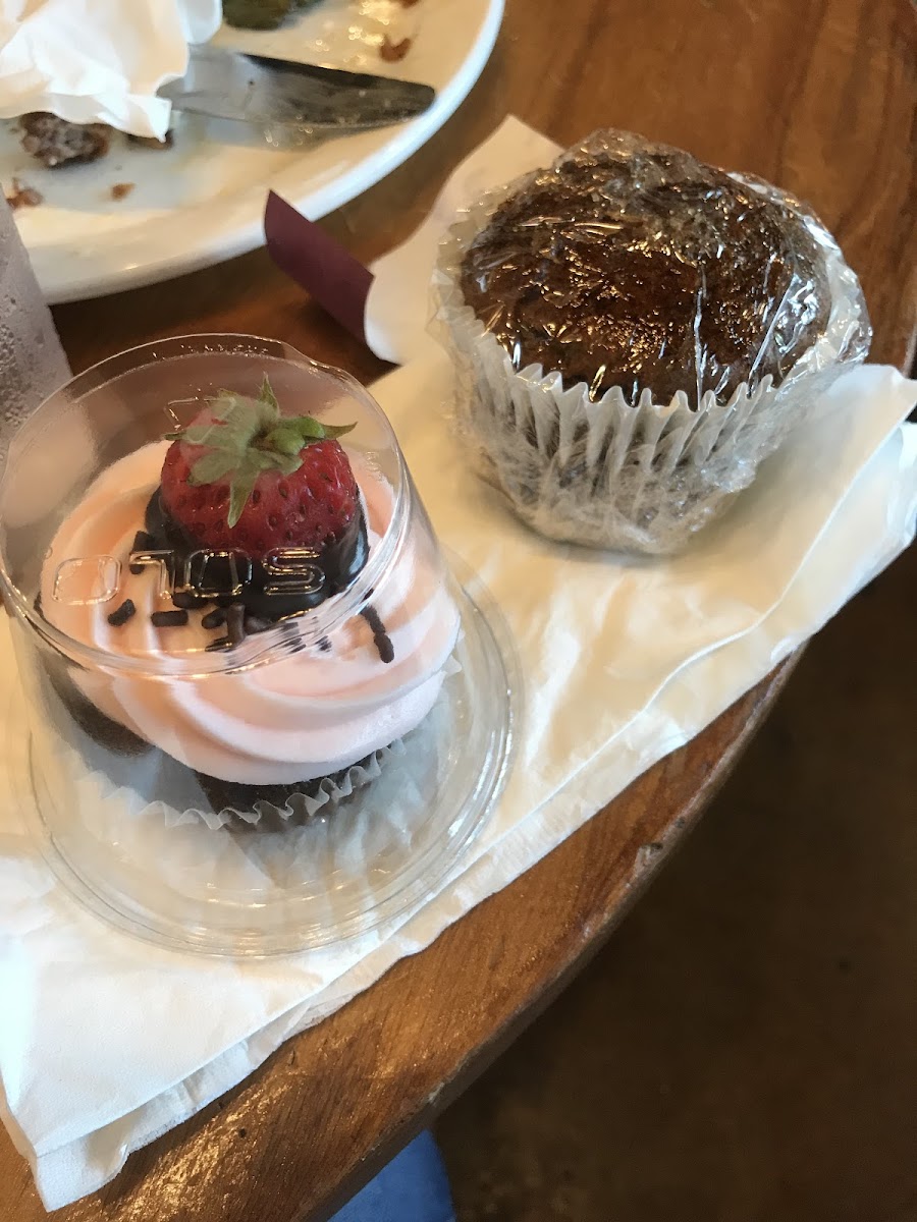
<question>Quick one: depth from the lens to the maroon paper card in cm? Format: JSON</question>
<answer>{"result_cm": 32.9}</answer>
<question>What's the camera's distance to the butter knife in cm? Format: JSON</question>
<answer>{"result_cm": 36.1}</answer>
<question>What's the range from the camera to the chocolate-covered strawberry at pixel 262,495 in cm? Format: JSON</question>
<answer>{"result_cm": 24.5}</answer>
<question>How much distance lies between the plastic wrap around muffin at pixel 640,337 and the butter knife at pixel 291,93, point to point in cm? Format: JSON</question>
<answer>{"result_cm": 13.1}</answer>
